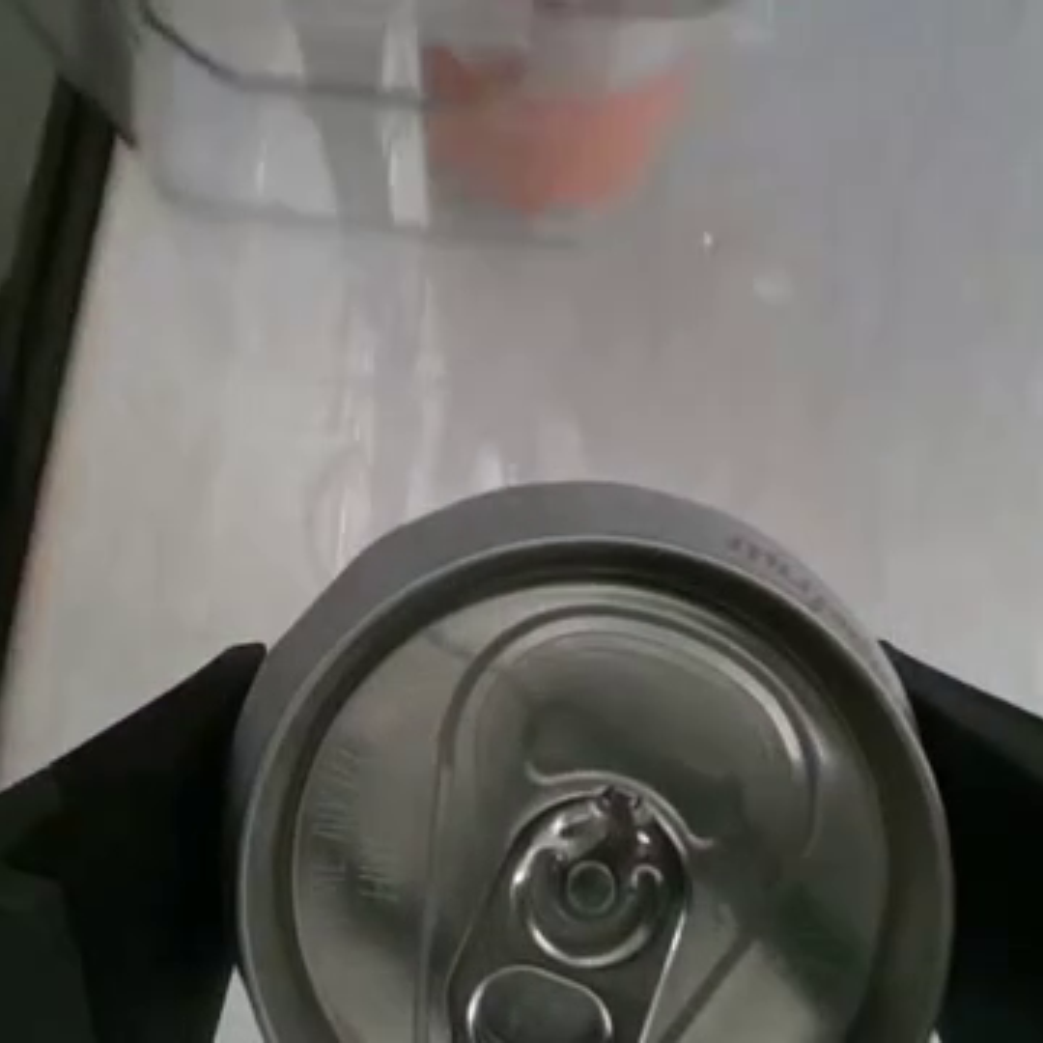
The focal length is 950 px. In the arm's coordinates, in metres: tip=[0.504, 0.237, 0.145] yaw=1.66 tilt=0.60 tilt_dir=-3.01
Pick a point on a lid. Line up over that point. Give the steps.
Lid: at (595, 783)
Where the gripper would land: (558, 690)
Offset right in the picture ≈ 0.001 m
Offset up in the picture ≈ -0.010 m
Picture right, in the arm's axes = (cos(yaw), sin(yaw)) = (cos(1.66), sin(1.66)) = (-0.089, 0.996)
Picture up, in the arm's axes = (-sin(yaw), cos(yaw)) = (-0.996, -0.089)
Move = offset right · picture right + offset up · picture up = 0.001 · (-0.089, 0.996) + (-0.010) · (-0.996, -0.089) = (0.010, 0.002) m
New position = tip + move = (0.504, 0.237) + (0.010, 0.002) = (0.514, 0.239) m
Distance to move = √(0.010² + 0.002²) = 0.010 m
Already lined up (within 0.02 m)? 0.010 < 0.02, so yes
